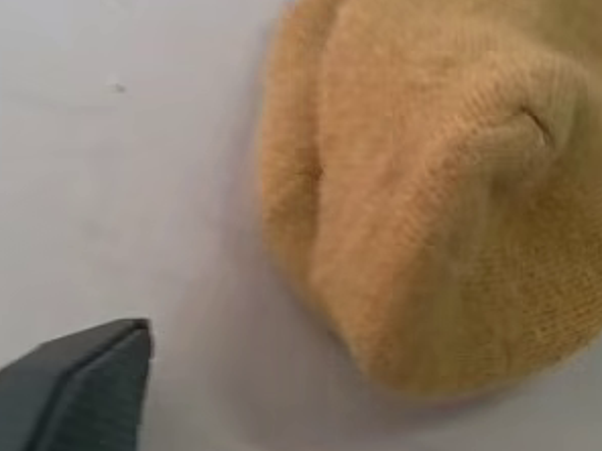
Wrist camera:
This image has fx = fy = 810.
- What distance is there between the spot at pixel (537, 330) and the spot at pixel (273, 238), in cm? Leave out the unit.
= 4.2
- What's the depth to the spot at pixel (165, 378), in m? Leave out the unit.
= 0.107
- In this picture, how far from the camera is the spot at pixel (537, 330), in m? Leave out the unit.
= 0.116
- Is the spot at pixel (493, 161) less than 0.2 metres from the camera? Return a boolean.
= True
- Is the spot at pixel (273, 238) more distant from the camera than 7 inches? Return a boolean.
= False
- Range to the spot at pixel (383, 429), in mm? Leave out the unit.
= 113
